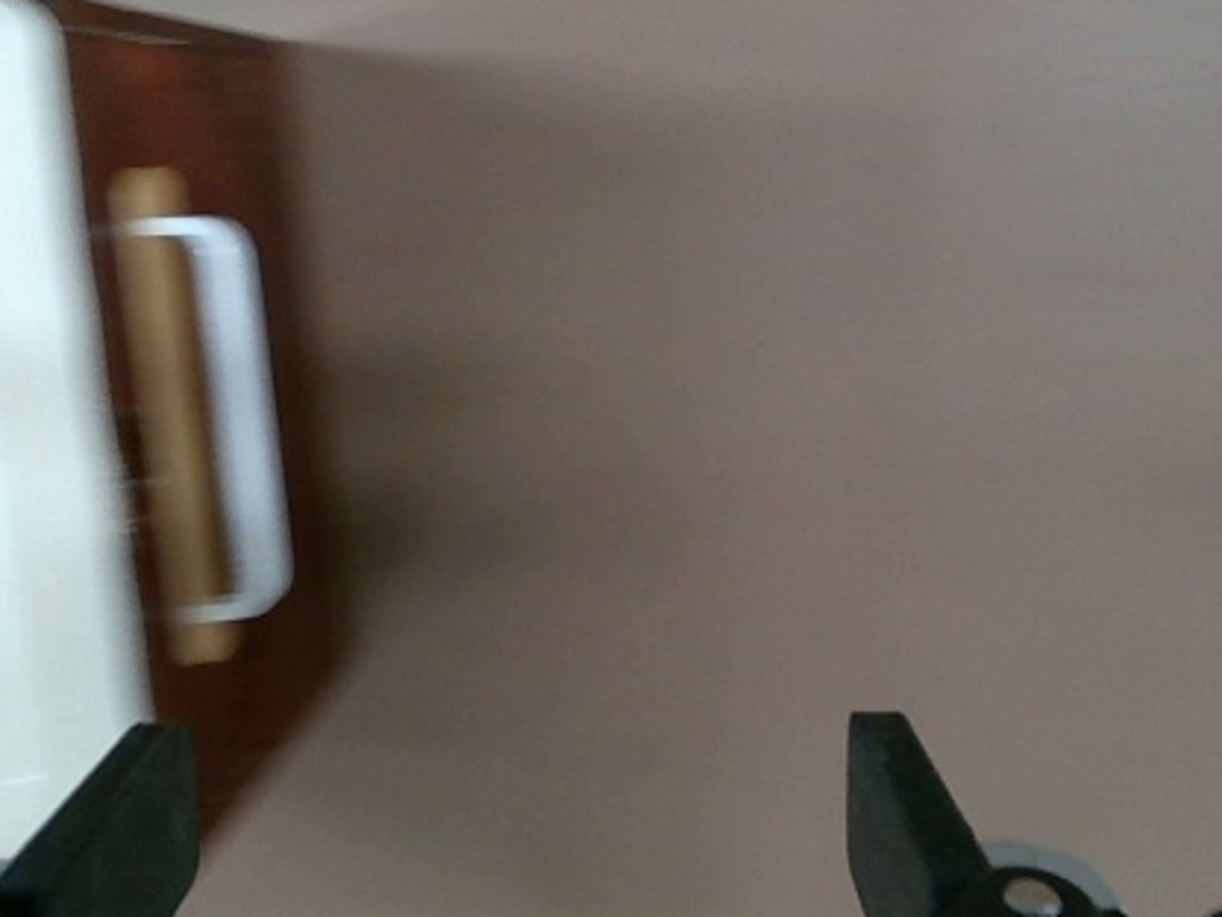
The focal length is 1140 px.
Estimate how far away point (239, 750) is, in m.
0.51
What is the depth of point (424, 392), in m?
0.61
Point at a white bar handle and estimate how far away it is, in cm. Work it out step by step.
Position in the image: (224, 274)
Opposite edges: (184, 216), (242, 617)
Size in the image = sqrt((242 - 184)^2 + (617 - 216)^2) = 405 px
True size ≈ 17.6 cm
Depth = focal length * true size / size in the image = 1140 * 17.6 / 405 = 49.5 cm
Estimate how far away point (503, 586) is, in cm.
62.6
